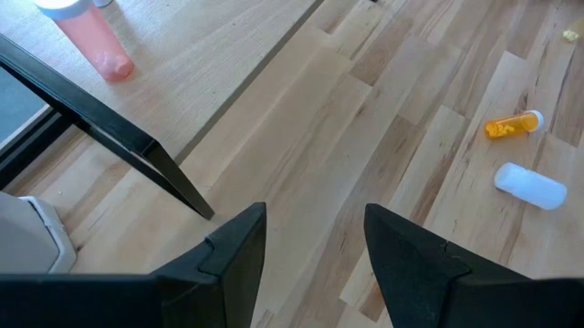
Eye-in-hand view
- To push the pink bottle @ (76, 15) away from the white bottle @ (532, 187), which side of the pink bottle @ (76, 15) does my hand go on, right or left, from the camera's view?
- Right.
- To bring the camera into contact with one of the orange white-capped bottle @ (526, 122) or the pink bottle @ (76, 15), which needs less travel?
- The pink bottle.
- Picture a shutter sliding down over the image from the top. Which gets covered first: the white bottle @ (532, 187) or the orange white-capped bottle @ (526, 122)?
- The orange white-capped bottle.
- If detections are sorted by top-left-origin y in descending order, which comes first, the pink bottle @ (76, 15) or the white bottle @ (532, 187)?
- The white bottle.
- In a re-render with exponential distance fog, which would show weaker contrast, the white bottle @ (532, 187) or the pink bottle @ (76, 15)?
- The white bottle.
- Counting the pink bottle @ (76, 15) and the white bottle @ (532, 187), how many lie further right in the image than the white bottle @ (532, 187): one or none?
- None.
